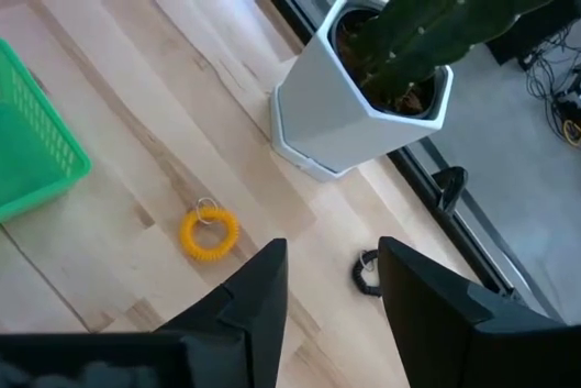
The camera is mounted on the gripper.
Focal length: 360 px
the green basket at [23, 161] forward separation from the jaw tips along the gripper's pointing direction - 171 millimetres
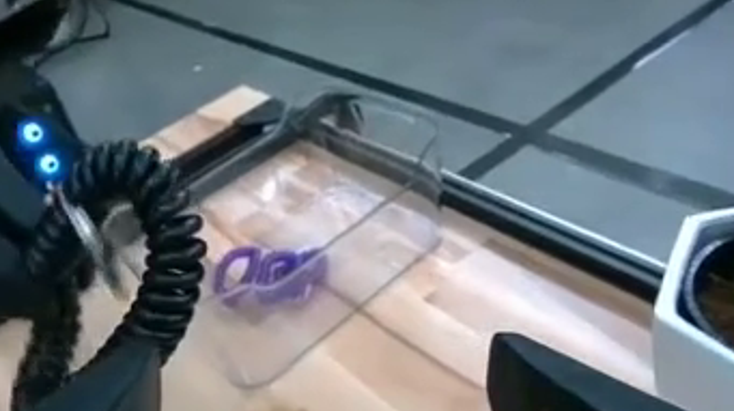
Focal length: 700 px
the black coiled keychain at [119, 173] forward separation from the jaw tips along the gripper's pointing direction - 21 millimetres
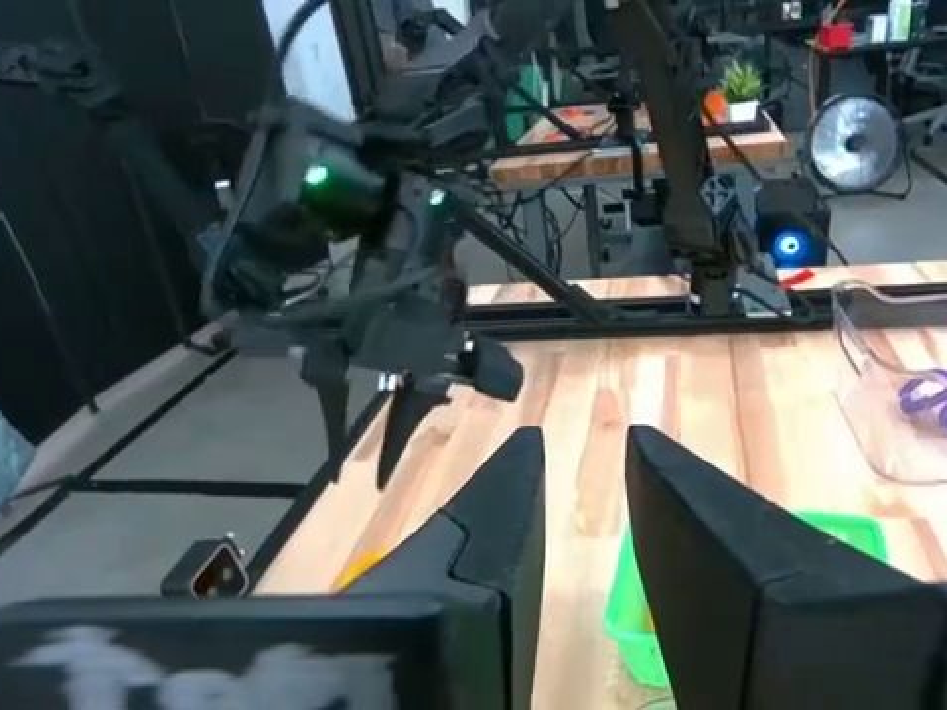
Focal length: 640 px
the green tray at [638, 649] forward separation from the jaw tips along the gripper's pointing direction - 172 millimetres
